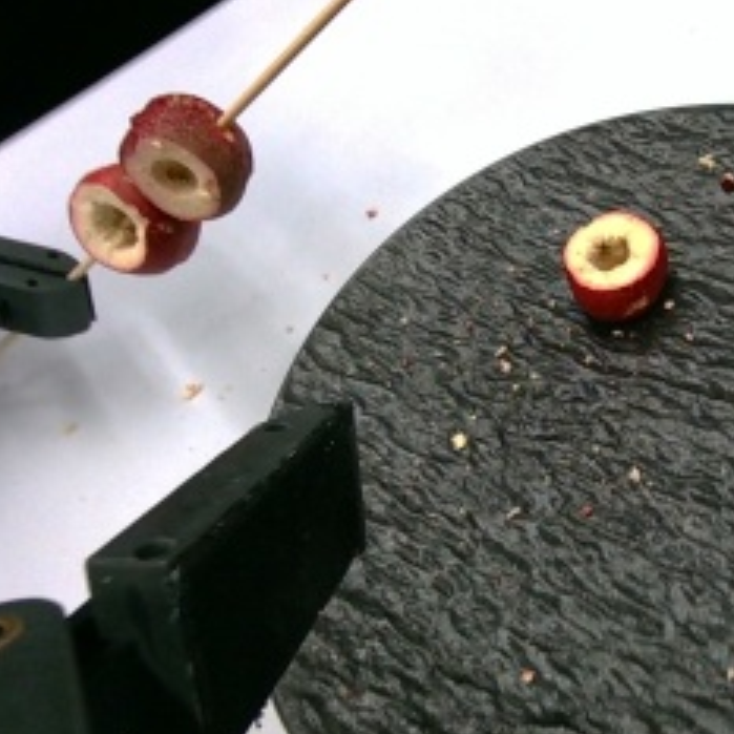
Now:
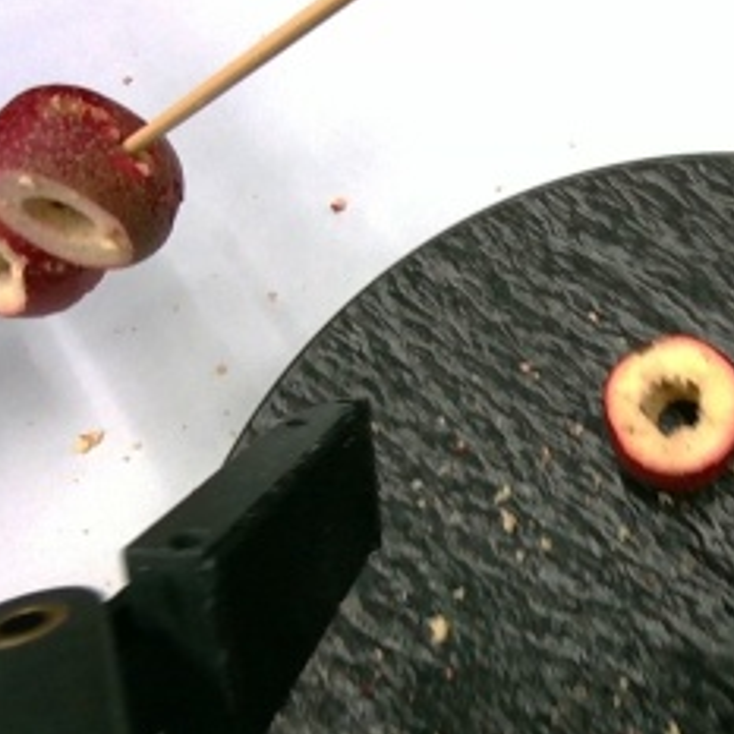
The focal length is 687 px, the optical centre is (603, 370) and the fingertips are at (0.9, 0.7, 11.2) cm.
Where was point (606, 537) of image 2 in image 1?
[575, 365]
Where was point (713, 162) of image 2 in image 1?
[629, 119]
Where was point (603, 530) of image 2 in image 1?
[572, 361]
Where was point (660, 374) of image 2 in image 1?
[598, 236]
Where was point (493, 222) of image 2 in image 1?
[479, 180]
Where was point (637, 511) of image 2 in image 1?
[597, 345]
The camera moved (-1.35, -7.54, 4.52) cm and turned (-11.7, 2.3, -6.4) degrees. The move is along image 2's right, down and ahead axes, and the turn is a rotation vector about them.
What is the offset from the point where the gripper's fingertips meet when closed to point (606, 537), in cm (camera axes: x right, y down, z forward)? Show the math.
In image 1: (575, 365)
Lens distortion: small
With the camera's turn undone = (575, 365) rotated by (11.7, -2.3, 6.4) degrees = (555, 218)
Disparity in y = 218 - 537 = -319 px
Pixels from centre = 218 - 370 = -152 px
Depth = (focal length * move down - pixels from centre * move ahead) / disparity = (687 * (-7.54) - (-152) * 4.52) / (-319) = (-5179.98 - (-687.04)) / (-319) = -4492.94 / (-319) = 14.1 cm
Right of the camera = (x - centre x) * depth / focal length = (606 - 603) * 14.1 / 687 = 0.1 cm
Down from the camera = (y - centre y) * depth / focal length = (537 - 370) * 14.1 / 687 = 3.4 cm
Offset = (right, down, depth) - fingertips = (0.1, 3.4, 14.1) - (0.9, 0.7, 11.2) = (-0.8, 2.7, 2.9) cm
Would the fingertips close on that exact spot? no
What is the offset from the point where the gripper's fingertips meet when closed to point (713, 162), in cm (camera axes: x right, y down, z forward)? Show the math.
In image 1: (629, 119)
Lens distortion: small
With the camera's turn undone = (629, 119) rotated by (11.7, -2.3, 6.4) degrees = (642, -51)
Disparity in y = -51 - 162 = -213 px
Pixels from centre = -51 - 370 = -421 px
Depth = (focal length * move down - pixels from centre * move ahead) / disparity = (687 * (-7.54) - (-421) * 4.52) / (-213) = (-5179.98 - (-1902.92)) / (-213) = -3277.06 / (-213) = 15.4 cm
Right of the camera = (x - centre x) * depth / focal length = (713 - 603) * 15.4 / 687 = 2.5 cm
Down from the camera = (y - centre y) * depth / focal length = (162 - 370) * 15.4 / 687 = -4.7 cm
Offset = (right, down, depth) - fingertips = (2.5, -4.7, 15.4) - (0.9, 0.7, 11.2) = (1.6, -5.4, 4.2) cm
Would the fingertips close on that exact spot? no
